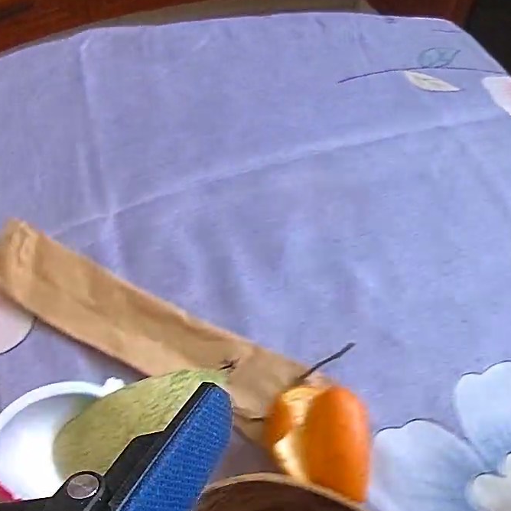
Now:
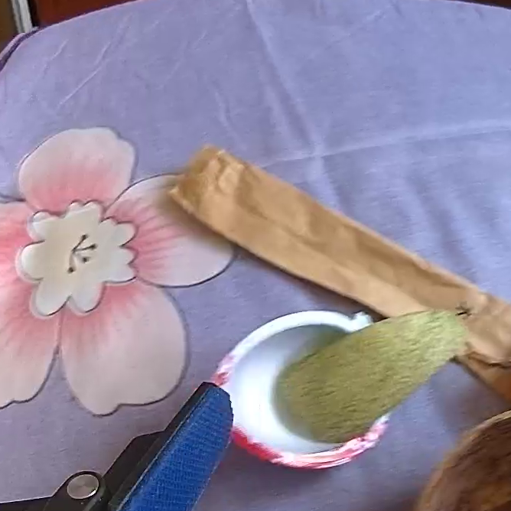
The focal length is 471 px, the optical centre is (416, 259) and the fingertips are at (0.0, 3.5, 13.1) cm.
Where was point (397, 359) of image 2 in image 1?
[137, 422]
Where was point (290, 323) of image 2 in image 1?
[44, 393]
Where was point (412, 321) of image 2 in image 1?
[154, 385]
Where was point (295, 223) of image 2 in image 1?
[78, 289]
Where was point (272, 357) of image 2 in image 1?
[44, 422]
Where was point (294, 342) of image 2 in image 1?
[60, 407]
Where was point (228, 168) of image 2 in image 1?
[27, 239]
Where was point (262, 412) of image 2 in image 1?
[37, 470]
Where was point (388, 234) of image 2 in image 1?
[161, 290]
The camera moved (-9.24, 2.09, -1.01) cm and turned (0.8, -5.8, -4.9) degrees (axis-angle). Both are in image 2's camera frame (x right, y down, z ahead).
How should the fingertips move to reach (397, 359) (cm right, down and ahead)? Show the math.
Same point in image 1: (137, 422)
Lens distortion: too large to triangulate
Depth by eye: about 17.4 cm
Right of the camera = (x - centre x) * depth / focal length = (397 - 416) * 17.4 / 471 = -0.7 cm
Down from the camera = (y - centre y) * depth / focal length = (359 - 259) * 17.4 / 471 = 3.7 cm
From the fingertips = (right, down, depth) - fingertips = (-0.7, 3.7, 17.4) - (0.0, 3.5, 13.1) = (-0.7, 0.2, 4.3) cm
Between the fingers? no
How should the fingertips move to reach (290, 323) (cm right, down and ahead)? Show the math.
Same point in image 1: (44, 393)
Lens distortion: too large to triangulate
Depth by eye: about 15.9 cm
Right of the camera: about -4.4 cm
Down from the camera: about 2.2 cm
From the fingertips = (right, down, depth) - fingertips = (-4.4, 2.2, 15.9) - (0.0, 3.5, 13.1) = (-4.4, -1.3, 2.8) cm
Between the fingers? no
